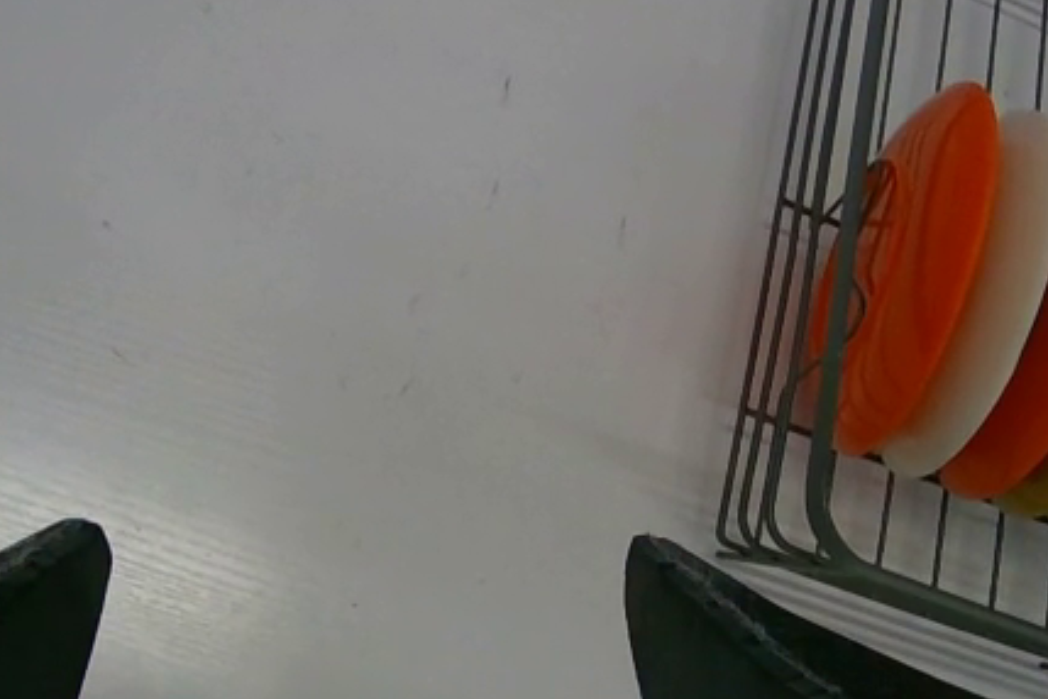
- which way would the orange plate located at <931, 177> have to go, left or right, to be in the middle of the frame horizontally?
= left
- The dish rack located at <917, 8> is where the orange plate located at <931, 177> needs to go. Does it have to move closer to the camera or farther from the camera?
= farther
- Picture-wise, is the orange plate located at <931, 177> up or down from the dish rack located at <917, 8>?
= down
